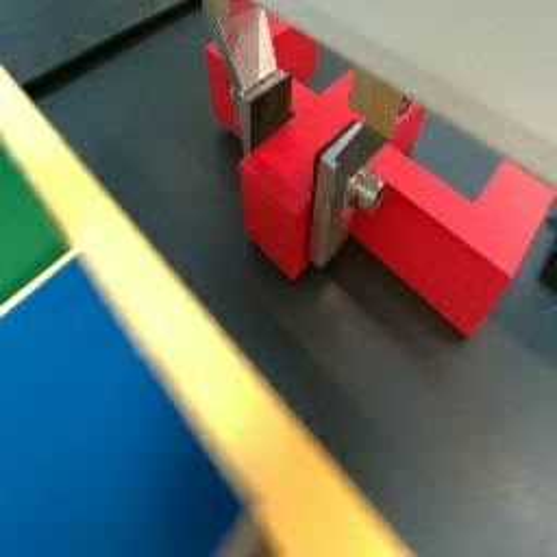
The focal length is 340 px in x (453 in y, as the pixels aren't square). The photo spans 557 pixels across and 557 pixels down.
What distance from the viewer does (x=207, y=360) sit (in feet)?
0.236

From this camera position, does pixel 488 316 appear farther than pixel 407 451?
Yes

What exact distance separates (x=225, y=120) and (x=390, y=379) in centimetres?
13.9

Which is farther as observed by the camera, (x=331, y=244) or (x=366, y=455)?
(x=331, y=244)

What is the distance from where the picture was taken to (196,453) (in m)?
0.063

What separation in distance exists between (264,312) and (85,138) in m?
0.142

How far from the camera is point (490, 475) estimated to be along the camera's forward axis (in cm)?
11.1

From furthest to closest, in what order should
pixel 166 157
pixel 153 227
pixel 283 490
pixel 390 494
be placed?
pixel 166 157
pixel 153 227
pixel 390 494
pixel 283 490

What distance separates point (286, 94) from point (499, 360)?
11.8 cm

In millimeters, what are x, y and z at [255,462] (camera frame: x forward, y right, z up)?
(62, -3, -25)

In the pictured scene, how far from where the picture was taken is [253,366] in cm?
13.1

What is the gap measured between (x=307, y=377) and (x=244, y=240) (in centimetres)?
5.9

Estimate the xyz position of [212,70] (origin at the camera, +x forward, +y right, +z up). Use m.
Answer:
(0.191, -0.034, 0.089)

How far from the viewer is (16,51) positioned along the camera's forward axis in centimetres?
20.9

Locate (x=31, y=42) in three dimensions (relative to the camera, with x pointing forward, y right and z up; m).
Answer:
(0.213, -0.152, 0.113)

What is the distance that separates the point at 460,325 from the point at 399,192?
0.047 metres

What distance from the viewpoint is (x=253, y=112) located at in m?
0.140

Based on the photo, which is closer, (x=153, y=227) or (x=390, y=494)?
(x=390, y=494)

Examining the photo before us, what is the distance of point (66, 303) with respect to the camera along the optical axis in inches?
3.24

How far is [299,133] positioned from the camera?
154 millimetres

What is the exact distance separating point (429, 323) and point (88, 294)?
122 millimetres

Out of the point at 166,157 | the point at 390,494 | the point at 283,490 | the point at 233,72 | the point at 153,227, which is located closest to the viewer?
the point at 283,490

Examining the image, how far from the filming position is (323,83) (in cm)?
22.2
